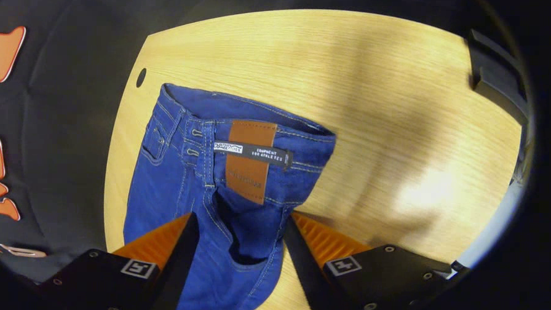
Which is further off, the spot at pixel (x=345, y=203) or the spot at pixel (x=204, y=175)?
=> spot at pixel (x=204, y=175)
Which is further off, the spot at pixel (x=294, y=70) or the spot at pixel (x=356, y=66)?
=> spot at pixel (x=294, y=70)
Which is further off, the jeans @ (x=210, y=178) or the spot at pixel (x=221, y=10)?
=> spot at pixel (x=221, y=10)
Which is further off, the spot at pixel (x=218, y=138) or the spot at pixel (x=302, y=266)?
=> spot at pixel (x=218, y=138)
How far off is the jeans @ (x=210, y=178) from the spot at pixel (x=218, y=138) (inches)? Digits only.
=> 1.5
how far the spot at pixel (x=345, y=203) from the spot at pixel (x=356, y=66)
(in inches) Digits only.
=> 4.4
